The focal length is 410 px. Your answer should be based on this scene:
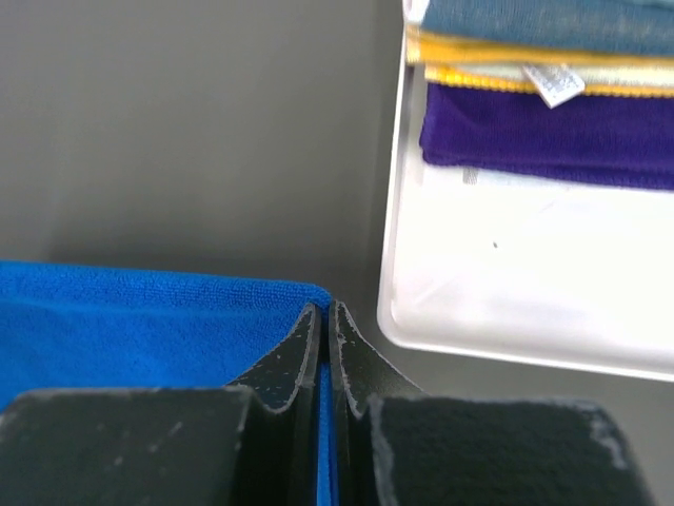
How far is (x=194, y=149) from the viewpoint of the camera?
0.30m

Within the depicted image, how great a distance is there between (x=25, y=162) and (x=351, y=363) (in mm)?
360

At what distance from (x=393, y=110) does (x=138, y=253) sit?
0.21m

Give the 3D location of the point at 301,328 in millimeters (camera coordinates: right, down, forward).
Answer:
(-10, 20, 115)

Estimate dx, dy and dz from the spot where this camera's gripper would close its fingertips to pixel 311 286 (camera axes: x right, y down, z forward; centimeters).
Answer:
(-0.6, -0.9, 0.2)

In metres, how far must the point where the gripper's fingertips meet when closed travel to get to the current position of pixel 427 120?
0.12

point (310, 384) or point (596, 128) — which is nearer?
point (310, 384)

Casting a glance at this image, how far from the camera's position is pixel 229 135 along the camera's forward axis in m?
0.29

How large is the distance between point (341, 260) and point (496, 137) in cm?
11.8

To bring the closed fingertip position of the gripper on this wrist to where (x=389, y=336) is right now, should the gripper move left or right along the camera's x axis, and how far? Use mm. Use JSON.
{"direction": "right", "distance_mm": 30}

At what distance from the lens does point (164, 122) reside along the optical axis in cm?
30.6

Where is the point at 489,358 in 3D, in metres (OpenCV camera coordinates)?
(0.091, 0.061, 0.245)

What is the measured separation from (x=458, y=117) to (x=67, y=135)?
29.9 cm

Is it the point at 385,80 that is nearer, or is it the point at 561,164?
the point at 561,164

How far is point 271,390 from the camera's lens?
0.07m

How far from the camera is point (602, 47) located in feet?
0.56

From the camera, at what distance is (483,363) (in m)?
0.24

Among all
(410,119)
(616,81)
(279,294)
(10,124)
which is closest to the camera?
(279,294)

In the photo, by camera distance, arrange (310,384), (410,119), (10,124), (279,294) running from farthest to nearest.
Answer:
(10,124) > (410,119) > (279,294) > (310,384)

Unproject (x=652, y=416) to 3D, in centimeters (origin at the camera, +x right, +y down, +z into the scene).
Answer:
(17.5, 8.9, 22.6)

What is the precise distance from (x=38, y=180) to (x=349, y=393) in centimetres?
35.6

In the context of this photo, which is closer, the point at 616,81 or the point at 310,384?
the point at 310,384

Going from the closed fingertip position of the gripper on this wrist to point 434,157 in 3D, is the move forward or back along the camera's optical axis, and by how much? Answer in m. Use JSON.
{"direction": "forward", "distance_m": 0.071}

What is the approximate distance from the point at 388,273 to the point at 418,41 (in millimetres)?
114

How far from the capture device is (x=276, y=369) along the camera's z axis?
87mm

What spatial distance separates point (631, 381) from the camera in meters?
0.23

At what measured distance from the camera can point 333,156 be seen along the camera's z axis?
0.28 meters
